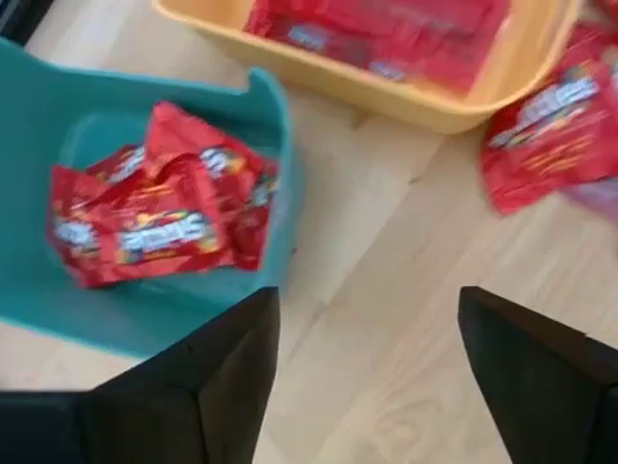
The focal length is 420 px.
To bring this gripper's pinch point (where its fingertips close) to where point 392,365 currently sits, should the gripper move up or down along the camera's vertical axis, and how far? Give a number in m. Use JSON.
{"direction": "down", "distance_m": 0.060}

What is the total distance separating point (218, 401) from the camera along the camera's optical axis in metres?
0.070

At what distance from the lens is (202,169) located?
0.248 metres

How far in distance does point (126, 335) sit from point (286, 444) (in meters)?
0.119

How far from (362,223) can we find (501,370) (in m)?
0.178

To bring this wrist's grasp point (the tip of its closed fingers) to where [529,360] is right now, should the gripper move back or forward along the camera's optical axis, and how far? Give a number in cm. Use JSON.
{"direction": "back", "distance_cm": 3.6}

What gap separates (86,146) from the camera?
0.998 feet

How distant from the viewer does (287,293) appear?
0.872 ft

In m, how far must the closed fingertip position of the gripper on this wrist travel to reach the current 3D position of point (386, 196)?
0.156

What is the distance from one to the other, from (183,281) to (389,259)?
13.6 centimetres

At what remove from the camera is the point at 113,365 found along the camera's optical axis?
0.293 meters

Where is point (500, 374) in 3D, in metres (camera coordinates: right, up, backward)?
(0.040, -0.029, -0.083)

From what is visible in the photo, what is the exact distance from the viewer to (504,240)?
23.7cm

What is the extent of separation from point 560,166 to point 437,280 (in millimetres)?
93

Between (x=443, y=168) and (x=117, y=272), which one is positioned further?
(x=117, y=272)

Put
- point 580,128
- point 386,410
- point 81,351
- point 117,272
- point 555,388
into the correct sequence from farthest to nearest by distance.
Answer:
point 81,351 → point 117,272 → point 386,410 → point 580,128 → point 555,388

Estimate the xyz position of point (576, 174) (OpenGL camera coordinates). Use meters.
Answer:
(0.148, 0.032, -0.221)

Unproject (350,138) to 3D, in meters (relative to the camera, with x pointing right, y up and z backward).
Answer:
(0.027, 0.059, -0.263)

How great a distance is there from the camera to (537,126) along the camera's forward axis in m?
0.222

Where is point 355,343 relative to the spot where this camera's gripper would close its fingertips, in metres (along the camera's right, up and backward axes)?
(0.012, -0.048, -0.145)

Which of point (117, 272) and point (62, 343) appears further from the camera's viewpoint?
point (62, 343)

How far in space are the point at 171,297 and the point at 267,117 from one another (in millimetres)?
133

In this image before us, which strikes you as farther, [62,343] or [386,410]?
[62,343]

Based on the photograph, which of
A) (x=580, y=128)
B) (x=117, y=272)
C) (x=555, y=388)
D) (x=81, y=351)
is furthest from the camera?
(x=81, y=351)

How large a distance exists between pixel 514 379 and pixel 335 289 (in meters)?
0.182

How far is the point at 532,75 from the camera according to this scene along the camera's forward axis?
0.587 ft

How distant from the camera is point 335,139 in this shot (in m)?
0.265
